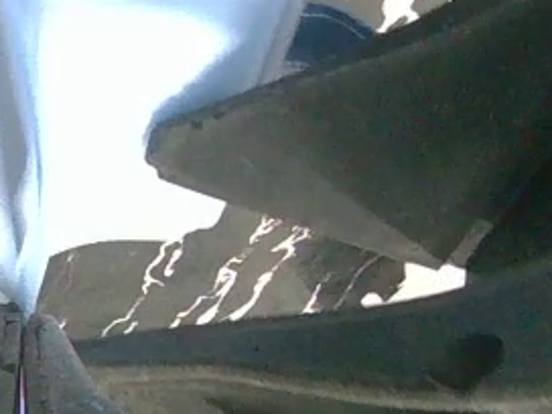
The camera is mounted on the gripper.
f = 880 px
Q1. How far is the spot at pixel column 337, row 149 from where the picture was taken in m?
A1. 0.195 m

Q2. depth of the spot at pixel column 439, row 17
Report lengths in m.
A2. 0.184 m

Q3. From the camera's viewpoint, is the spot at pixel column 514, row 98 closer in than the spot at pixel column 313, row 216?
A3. yes

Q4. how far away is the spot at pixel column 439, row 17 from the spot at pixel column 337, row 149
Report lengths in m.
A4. 0.032 m

